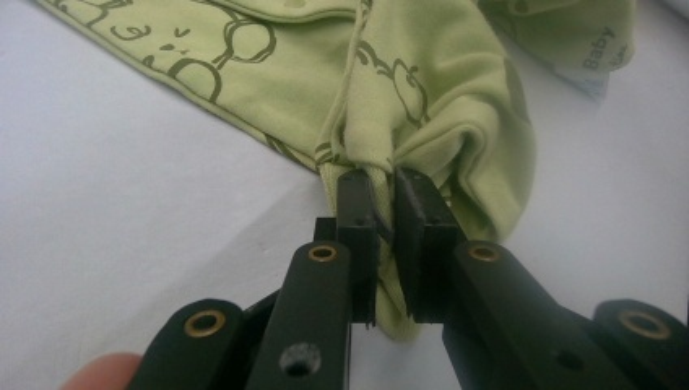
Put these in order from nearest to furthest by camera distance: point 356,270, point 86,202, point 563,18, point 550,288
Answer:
point 356,270 < point 86,202 < point 550,288 < point 563,18

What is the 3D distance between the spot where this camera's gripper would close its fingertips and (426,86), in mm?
50

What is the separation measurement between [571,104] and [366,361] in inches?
6.71

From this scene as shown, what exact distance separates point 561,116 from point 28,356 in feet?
0.721

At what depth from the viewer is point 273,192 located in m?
0.113

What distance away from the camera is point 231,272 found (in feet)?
0.325

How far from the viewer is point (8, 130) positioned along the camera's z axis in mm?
105

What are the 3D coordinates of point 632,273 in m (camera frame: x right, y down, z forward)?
(0.114, 0.031, 0.138)

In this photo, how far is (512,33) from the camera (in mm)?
192

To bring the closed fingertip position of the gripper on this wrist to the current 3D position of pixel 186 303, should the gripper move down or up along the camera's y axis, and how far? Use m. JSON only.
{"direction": "down", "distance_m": 0.021}

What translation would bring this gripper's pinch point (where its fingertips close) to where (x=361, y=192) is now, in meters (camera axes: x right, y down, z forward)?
(-0.005, -0.008, -0.024)

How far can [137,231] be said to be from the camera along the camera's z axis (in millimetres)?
99

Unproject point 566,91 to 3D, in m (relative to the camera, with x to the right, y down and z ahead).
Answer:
(0.119, -0.056, 0.188)

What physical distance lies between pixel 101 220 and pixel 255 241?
43 millimetres

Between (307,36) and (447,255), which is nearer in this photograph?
(447,255)

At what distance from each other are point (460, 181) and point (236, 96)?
0.252ft

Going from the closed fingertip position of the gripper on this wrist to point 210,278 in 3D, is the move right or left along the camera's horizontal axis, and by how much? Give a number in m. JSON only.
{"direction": "left", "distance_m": 0.047}

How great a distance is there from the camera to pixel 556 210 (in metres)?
0.146

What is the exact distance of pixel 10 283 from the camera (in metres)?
0.086

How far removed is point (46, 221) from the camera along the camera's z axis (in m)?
0.095

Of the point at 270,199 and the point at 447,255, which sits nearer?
the point at 447,255

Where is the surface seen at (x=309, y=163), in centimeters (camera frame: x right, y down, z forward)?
(-1.1, -1.0, 10.8)

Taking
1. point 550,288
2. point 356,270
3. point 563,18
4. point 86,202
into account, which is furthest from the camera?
point 563,18

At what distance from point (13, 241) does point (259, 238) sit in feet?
0.203

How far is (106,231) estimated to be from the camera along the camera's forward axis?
9.7 centimetres

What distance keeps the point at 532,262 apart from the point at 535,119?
0.257 ft
